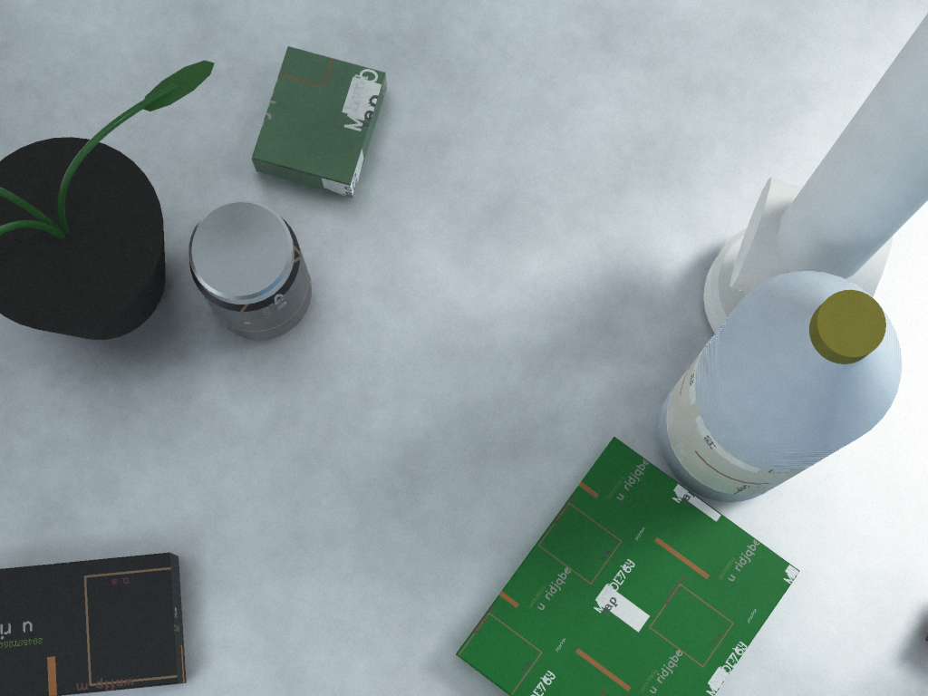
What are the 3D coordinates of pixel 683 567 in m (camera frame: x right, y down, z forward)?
(0.132, 0.132, 0.942)

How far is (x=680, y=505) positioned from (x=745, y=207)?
20.4cm

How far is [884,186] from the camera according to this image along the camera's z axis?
70.0cm

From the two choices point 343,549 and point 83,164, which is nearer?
point 83,164

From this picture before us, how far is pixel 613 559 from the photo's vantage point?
94.3 cm

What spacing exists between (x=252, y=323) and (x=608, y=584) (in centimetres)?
26.4

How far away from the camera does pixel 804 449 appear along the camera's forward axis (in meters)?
0.754

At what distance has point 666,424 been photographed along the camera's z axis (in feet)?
3.111

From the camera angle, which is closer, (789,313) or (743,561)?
(789,313)

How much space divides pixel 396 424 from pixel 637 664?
0.685 feet

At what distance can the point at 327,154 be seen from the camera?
0.993m

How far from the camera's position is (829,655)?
3.146ft

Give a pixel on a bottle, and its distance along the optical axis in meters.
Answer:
(780, 386), 0.726 meters

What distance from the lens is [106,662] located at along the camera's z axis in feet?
3.028

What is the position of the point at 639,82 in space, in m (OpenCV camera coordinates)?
(0.115, -0.175, 1.034)

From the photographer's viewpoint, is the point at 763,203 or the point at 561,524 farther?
the point at 561,524

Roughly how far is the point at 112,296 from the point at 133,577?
170 millimetres

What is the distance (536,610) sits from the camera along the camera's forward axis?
3.072 feet
